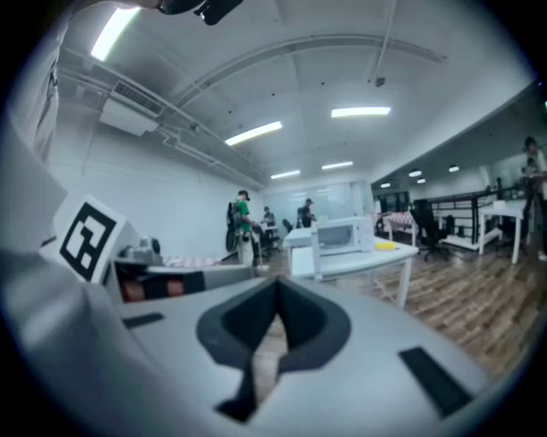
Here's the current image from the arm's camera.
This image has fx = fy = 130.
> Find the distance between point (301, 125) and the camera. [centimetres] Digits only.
331.5
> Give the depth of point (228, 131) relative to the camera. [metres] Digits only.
3.134
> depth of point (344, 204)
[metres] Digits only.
5.436
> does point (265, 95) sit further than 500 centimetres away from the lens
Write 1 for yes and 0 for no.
0
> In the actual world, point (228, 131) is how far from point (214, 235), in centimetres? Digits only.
299.2
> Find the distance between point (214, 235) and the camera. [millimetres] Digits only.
3407
